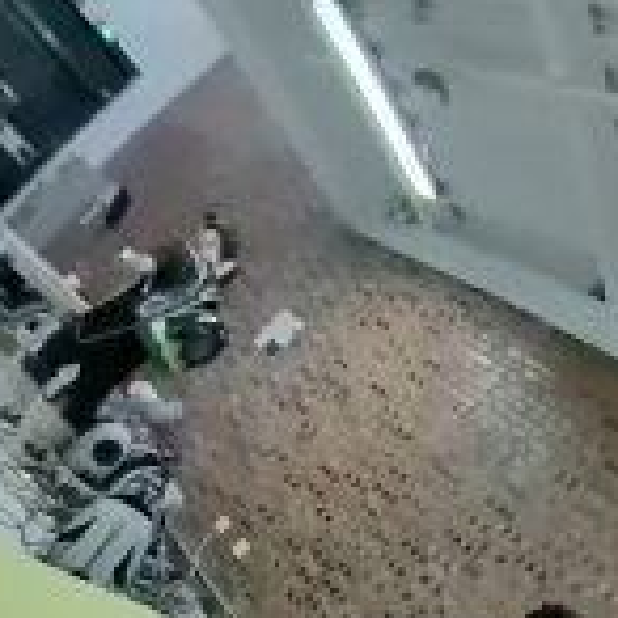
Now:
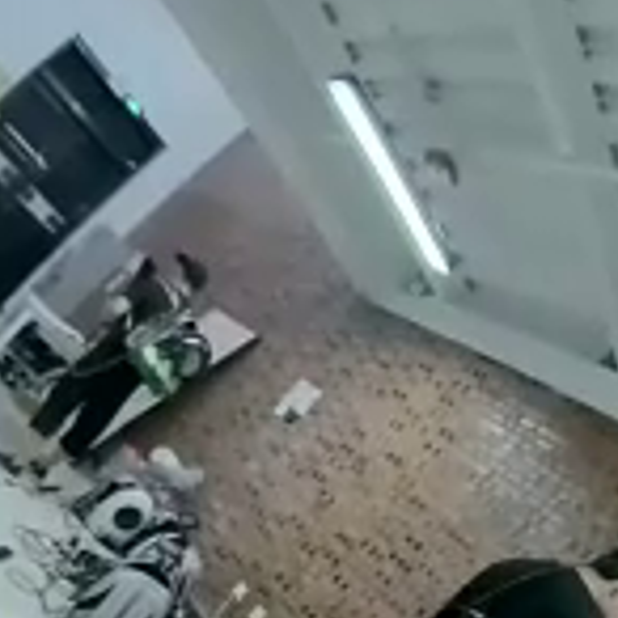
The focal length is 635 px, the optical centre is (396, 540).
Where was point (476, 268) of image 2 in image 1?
[463, 195]
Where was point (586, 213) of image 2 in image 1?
[577, 138]
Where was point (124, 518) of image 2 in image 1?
[103, 452]
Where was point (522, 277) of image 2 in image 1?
[511, 204]
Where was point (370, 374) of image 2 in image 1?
[353, 304]
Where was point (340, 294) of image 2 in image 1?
[322, 222]
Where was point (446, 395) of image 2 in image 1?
[431, 325]
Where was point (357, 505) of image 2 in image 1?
[341, 437]
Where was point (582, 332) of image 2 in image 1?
[570, 262]
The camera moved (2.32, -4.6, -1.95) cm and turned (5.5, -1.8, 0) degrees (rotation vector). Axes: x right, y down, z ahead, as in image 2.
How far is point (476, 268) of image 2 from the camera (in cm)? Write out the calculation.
Same point in image 1: (463, 195)
Lens distortion: too large to triangulate
Depth ≈ 410.5 cm
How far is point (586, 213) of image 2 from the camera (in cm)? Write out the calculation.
Same point in image 1: (577, 138)
Lens distortion: too large to triangulate
Depth ≈ 252.4 cm
